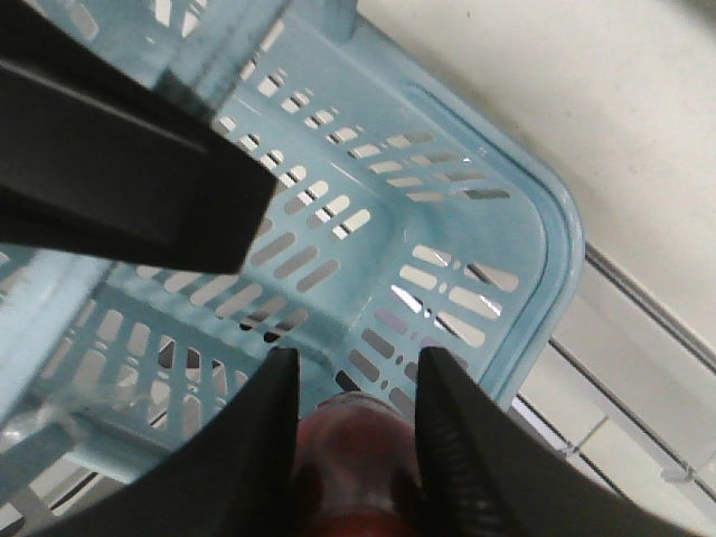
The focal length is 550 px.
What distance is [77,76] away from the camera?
0.091 meters

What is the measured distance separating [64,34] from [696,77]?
33.5 centimetres

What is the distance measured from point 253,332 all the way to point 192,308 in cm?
4.2

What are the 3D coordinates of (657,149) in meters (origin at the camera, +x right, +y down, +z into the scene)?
(0.166, -0.058, 0.310)

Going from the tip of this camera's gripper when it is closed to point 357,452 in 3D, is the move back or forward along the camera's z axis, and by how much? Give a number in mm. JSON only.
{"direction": "back", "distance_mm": 25}

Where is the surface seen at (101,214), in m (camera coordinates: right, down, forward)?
(-0.044, -0.006, 0.094)

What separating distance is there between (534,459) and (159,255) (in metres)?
0.070

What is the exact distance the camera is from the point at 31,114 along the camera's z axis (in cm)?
8.8

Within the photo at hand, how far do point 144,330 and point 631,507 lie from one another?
303 mm

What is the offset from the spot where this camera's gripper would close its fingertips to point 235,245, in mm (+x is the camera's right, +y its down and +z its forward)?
(-25, -31, -10)

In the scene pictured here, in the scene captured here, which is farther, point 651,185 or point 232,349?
point 232,349

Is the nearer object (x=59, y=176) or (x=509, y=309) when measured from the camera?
(x=59, y=176)

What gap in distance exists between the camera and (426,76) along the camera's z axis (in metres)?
0.228

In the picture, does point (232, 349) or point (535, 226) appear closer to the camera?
point (535, 226)

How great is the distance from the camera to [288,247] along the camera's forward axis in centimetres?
36.9

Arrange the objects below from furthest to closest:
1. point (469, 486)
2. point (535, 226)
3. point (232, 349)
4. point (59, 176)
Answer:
1. point (232, 349)
2. point (535, 226)
3. point (59, 176)
4. point (469, 486)

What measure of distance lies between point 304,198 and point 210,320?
0.330 ft

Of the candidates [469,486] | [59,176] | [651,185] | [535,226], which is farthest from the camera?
[651,185]

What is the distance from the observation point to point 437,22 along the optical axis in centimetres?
32.8

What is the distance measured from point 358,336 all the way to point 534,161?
0.173m

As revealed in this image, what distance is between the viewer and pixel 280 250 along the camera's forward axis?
0.368 m

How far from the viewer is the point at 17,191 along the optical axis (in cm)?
8.8

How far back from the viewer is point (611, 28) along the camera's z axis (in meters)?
0.323

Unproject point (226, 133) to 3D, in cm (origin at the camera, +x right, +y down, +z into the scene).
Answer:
(-8.5, -7.6, 35.5)

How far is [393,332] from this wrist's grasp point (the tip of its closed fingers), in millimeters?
233

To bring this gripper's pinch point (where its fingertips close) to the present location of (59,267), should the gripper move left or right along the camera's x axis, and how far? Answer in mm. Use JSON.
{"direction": "left", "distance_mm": 59}

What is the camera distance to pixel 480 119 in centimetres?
24.0
